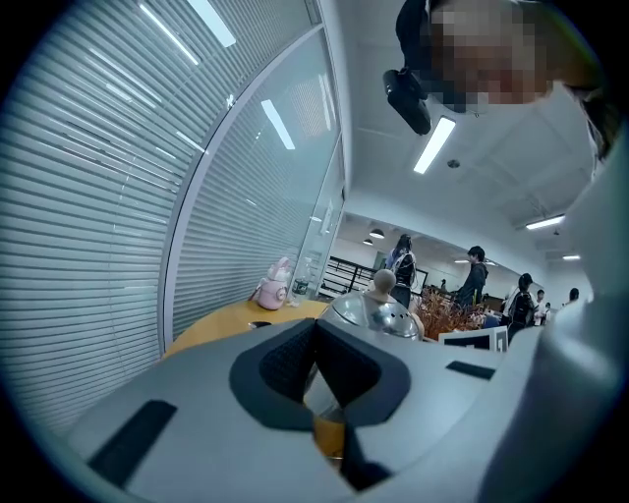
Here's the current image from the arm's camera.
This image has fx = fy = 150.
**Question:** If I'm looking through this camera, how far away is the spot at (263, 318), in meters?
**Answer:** Approximately 0.46 meters.

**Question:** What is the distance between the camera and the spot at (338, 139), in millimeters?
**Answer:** Approximately 1426 millimeters.

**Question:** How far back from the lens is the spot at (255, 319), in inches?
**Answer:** Approximately 17 inches.

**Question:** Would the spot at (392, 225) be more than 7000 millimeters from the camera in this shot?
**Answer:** No.

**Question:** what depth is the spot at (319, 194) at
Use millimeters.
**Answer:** Approximately 1412 millimeters.

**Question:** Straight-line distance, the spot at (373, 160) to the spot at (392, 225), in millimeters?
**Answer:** Approximately 1698 millimeters.

